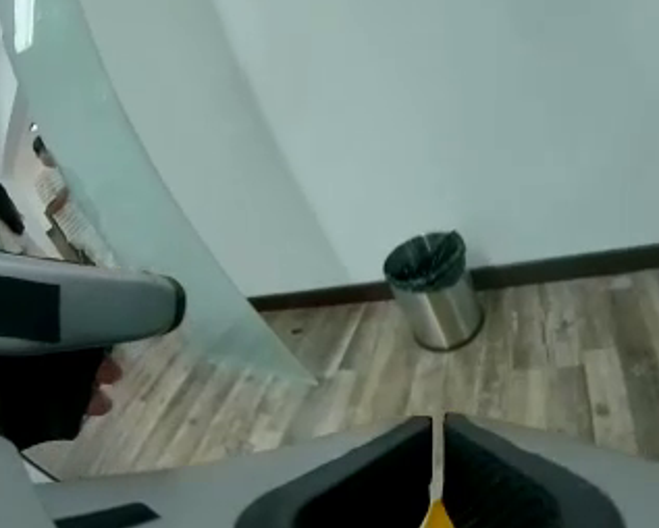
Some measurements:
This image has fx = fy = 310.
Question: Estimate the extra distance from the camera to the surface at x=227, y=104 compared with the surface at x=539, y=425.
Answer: 0.473 m.

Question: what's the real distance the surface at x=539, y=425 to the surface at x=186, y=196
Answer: 1.557 m.

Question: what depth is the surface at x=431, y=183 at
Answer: 0.878 m.

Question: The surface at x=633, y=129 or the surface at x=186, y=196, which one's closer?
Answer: The surface at x=633, y=129.

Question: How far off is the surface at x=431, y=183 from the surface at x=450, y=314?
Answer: 0.392 m.

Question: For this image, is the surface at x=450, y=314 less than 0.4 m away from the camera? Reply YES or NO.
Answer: NO.

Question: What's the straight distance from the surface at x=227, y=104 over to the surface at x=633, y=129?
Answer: 1.236 m.

